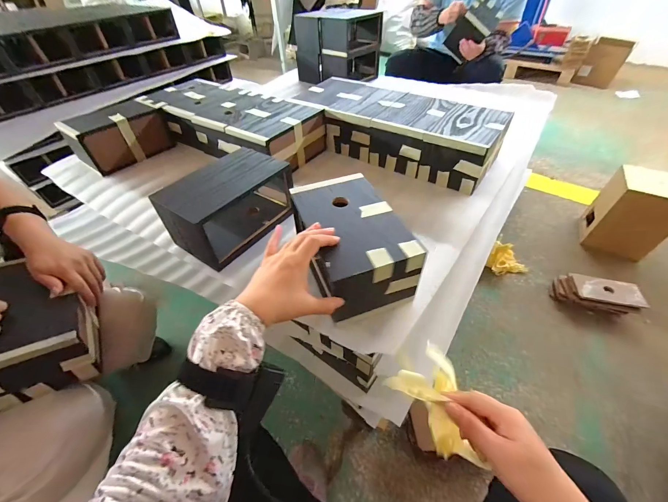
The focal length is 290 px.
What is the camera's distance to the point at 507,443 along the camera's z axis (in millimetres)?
273

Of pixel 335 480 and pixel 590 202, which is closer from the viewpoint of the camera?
pixel 335 480

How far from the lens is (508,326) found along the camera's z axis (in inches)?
41.08

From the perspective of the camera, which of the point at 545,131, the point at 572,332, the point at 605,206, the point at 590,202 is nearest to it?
the point at 572,332

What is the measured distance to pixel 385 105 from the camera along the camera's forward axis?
73.3 centimetres

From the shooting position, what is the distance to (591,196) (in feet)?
4.303

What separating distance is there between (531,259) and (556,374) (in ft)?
1.586

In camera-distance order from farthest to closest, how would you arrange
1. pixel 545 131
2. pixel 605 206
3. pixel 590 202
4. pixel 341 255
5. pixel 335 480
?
pixel 545 131 → pixel 590 202 → pixel 605 206 → pixel 335 480 → pixel 341 255

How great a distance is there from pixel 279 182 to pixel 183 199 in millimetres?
178

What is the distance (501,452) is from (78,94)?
1.738 meters

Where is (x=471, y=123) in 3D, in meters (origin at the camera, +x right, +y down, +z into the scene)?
(0.305, -0.282, 0.645)

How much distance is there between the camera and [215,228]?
572 millimetres

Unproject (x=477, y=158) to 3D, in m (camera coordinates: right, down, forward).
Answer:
(0.293, -0.189, 0.593)

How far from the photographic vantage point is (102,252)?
70.0 cm

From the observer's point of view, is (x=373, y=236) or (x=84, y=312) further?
(x=84, y=312)

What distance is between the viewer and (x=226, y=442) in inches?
11.05

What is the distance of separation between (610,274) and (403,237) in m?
1.289

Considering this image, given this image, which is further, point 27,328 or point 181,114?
point 181,114

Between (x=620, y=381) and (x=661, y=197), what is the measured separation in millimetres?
653

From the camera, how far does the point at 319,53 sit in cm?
116.5

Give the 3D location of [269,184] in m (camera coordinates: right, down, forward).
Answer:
(-0.125, -0.129, 0.562)

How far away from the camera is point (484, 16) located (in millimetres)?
1254

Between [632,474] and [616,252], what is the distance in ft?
2.647
